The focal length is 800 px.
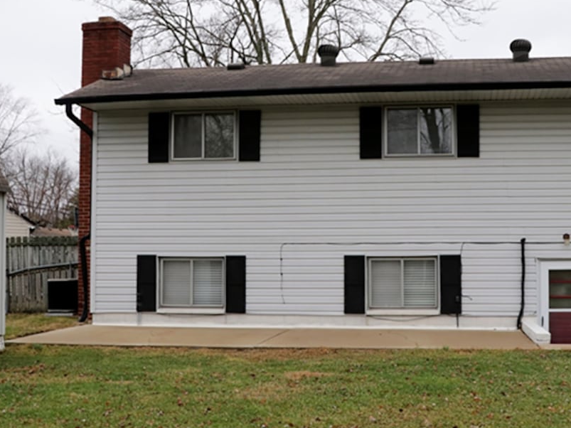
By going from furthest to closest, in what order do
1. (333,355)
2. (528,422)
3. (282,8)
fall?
1. (282,8)
2. (333,355)
3. (528,422)

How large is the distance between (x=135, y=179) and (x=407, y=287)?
203 inches

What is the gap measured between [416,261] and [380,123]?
2.42 meters

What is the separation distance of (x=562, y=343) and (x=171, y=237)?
6897 millimetres

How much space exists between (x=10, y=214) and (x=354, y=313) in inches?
941

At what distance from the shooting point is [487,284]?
13.2 meters

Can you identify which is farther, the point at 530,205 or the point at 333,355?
the point at 530,205

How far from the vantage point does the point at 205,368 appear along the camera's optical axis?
948 cm

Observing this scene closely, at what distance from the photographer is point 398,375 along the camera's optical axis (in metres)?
8.62

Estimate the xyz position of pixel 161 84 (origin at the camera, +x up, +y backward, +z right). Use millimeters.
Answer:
(2300, -14359, -2204)

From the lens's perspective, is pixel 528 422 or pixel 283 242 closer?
pixel 528 422

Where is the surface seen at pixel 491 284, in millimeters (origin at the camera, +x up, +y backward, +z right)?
(-1175, -13153, 3427)

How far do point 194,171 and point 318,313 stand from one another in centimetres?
331

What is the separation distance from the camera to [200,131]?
47.0 ft

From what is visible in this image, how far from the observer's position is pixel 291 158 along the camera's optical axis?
13.9 meters

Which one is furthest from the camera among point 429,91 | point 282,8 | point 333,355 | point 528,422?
point 282,8

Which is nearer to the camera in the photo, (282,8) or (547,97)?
(547,97)

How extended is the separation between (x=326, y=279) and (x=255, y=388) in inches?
223

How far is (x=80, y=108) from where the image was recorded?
1530 cm

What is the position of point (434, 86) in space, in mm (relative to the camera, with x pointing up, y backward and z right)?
(2019, -12501, 2352)

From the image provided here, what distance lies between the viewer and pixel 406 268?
1354 centimetres

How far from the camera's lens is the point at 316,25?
27125mm

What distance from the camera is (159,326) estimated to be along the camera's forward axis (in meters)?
14.1
